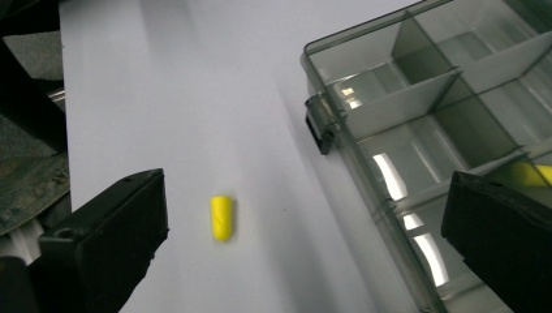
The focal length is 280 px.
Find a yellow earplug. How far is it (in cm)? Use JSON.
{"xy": [221, 201], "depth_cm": 16.7}
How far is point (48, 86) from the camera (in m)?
1.070
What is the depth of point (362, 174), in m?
0.133
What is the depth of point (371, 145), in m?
0.175
